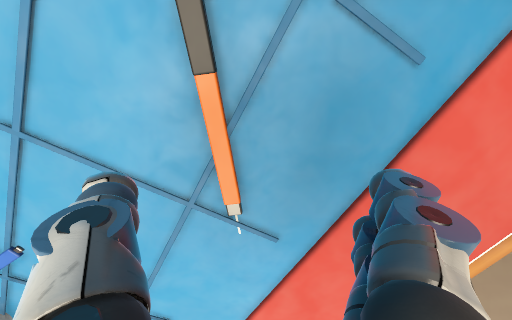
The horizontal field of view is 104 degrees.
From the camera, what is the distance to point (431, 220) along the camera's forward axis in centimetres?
6.3

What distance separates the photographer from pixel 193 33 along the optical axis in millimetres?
133

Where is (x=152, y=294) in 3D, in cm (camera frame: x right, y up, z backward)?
(-13.1, -17.1, -25.7)

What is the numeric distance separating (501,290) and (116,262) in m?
1.682

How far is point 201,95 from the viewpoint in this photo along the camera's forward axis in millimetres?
150

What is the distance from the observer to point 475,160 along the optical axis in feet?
0.575

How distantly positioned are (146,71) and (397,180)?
0.172 meters

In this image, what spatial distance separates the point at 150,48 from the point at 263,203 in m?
0.158

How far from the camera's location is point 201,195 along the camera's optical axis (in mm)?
195

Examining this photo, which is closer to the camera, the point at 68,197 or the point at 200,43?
the point at 200,43

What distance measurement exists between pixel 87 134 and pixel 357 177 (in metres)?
0.239

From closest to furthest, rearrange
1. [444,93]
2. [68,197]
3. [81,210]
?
[81,210]
[444,93]
[68,197]

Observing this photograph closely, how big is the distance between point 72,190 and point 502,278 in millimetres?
1724

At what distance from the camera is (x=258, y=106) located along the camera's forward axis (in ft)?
0.528

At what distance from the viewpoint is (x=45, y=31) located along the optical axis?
13.8 centimetres

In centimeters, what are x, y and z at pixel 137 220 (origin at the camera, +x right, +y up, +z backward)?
(-5.1, -2.6, -8.7)

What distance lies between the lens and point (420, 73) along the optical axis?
153 mm

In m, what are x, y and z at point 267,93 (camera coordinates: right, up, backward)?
(0.009, 0.051, -0.157)

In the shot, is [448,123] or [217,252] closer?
[448,123]

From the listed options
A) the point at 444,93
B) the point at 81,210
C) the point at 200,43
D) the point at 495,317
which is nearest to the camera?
the point at 81,210

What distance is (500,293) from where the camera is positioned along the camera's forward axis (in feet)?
3.275

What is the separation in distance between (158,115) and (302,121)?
117 mm

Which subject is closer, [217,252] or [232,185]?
[232,185]
